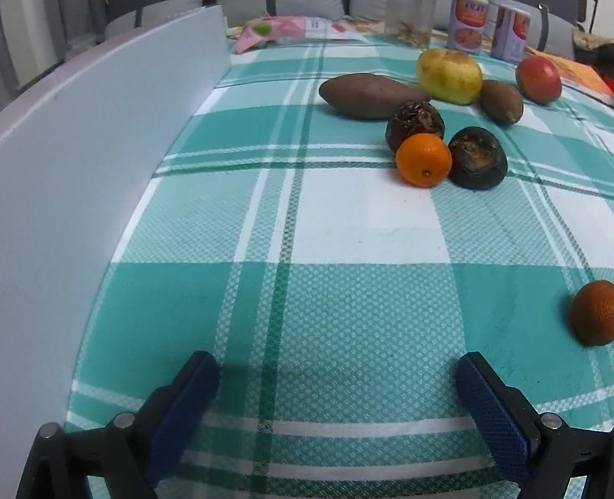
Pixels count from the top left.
Prompt: What's the length of the vector from the dark orange at (598,312) to the red pomegranate at (538,80) in m? Use a full sentence.
Response: The dark orange at (598,312) and the red pomegranate at (538,80) are 0.323 meters apart.

Prompt: So how far is pixel (199,132) from the long brown fruit at (371,96) in m? Reply in plain English.
Response: Straight-line distance, pixel (199,132) to the long brown fruit at (371,96): 0.145 meters.

Prompt: Find the difference in distance from the camera, the red pomegranate at (538,80) versus the dark orange at (598,312). Answer in m. Use a full sentence.
Response: The depth gap between the dark orange at (598,312) and the farther red pomegranate at (538,80) is 0.164 meters.

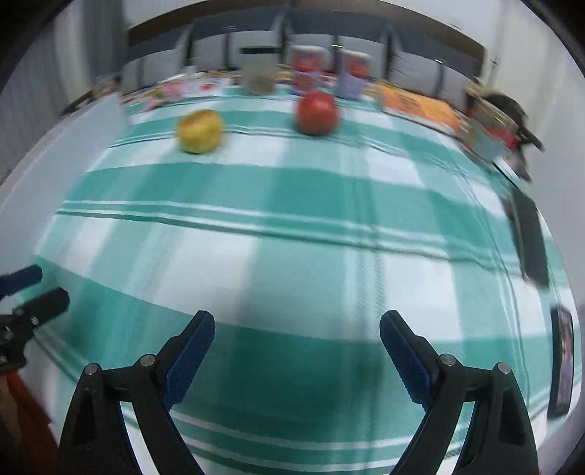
Prompt: What's the length of the vector from the red fruit at (317,112) to the yellow fruit at (199,130) in m? Use a full sentence.
Response: The red fruit at (317,112) and the yellow fruit at (199,130) are 0.149 meters apart.

Prompt: So how far is pixel (192,235) from pixel (463,107) in m? Tell me briefly.
Response: Straight-line distance, pixel (192,235) to pixel (463,107): 1.524 meters.

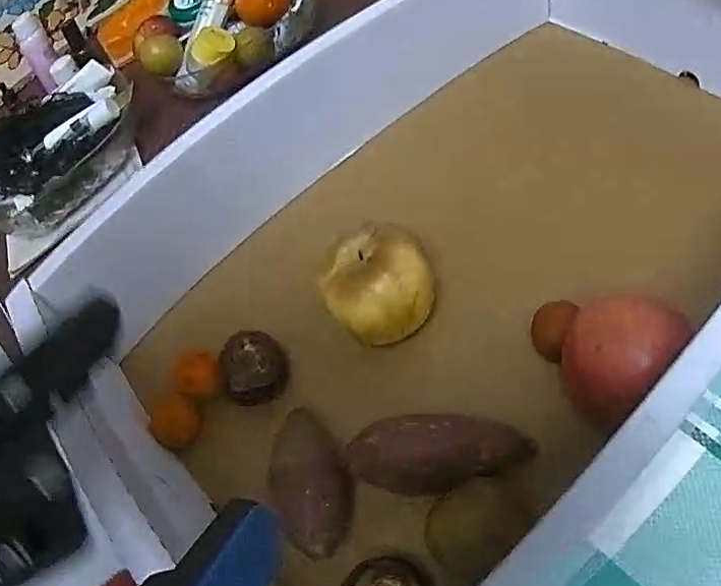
Prompt: What's the length of the vector from the yellow apple at (381,286) to the red apple at (620,357) in m? Use a full sentence.
Response: The yellow apple at (381,286) and the red apple at (620,357) are 0.128 meters apart.

Prompt: So how far is pixel (313,534) from pixel (76,518) in m? Tell me briefly.
Response: Straight-line distance, pixel (313,534) to pixel (76,518): 0.191 meters.

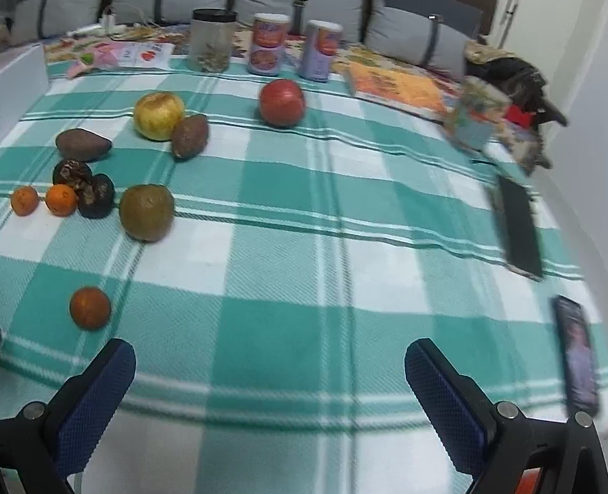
Prompt: What's the length of the vector from the green-checked tablecloth at (289,202) to pixel (394,5) in m? Use a full sentence.
Response: The green-checked tablecloth at (289,202) and pixel (394,5) are 1.325 meters apart.

Prompt: So how far is pixel (348,296) from the checked tablecloth at (315,229) in m? Tell me briefly.
Response: Straight-line distance, pixel (348,296) to the checked tablecloth at (315,229): 0.076 meters.

